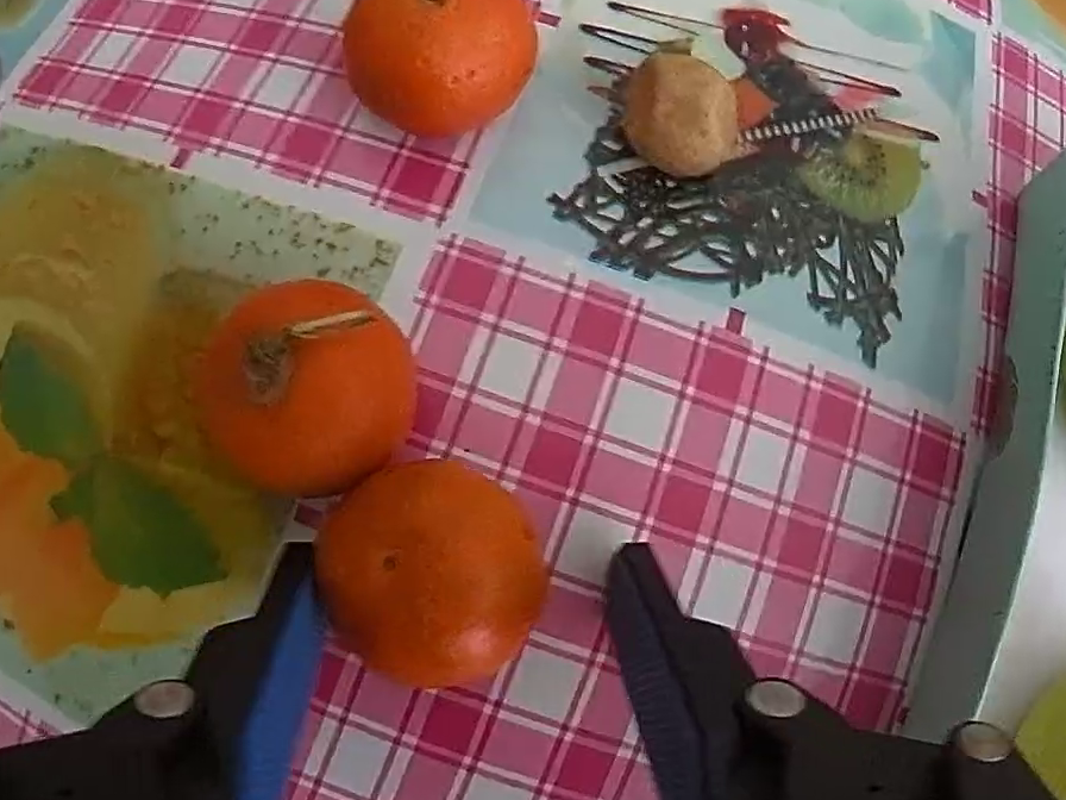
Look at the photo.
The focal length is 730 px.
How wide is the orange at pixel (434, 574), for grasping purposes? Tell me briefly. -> Best guess: 3.2 cm.
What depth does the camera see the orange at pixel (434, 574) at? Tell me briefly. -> Roughly 9.8 cm.
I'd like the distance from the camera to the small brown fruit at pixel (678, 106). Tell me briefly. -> Around 12.7 cm.
